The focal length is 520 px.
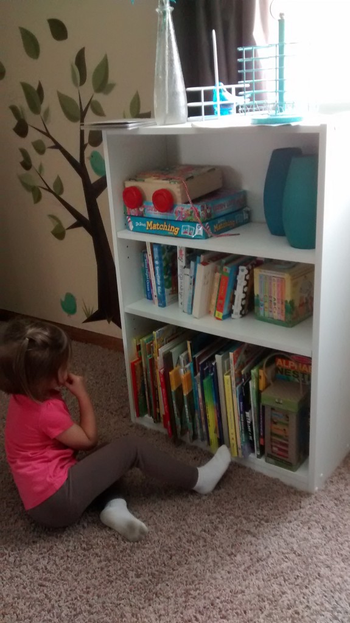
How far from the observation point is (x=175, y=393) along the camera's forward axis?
1.60m

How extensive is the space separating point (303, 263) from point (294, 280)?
0.20 feet

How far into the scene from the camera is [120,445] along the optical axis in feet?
4.59

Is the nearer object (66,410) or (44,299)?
(66,410)

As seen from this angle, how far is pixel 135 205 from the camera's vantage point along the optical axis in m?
1.56

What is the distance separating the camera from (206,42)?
5.08 feet

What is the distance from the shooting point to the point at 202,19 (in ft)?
5.03

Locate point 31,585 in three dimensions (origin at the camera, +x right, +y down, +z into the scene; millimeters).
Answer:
(-335, 643, 1226)

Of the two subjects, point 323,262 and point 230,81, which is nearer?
point 323,262

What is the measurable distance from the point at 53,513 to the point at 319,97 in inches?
52.6

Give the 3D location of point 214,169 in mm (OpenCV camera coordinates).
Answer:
(120, -433, 1591)

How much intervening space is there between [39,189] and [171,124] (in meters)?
1.10

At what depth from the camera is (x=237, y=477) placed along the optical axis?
1.51 meters

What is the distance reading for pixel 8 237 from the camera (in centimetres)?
262

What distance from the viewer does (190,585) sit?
1.19m

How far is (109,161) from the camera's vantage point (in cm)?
155

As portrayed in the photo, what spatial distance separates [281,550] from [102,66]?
1.71m

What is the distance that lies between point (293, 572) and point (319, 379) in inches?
17.8

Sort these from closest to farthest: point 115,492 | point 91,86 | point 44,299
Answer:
1. point 115,492
2. point 91,86
3. point 44,299

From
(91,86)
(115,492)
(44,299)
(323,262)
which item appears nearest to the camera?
(323,262)

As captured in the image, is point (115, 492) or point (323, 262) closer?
point (323, 262)

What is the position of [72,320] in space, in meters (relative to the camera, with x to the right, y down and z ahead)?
(-0.49, 0.05, 2.51)

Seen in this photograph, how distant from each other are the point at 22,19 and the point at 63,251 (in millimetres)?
946
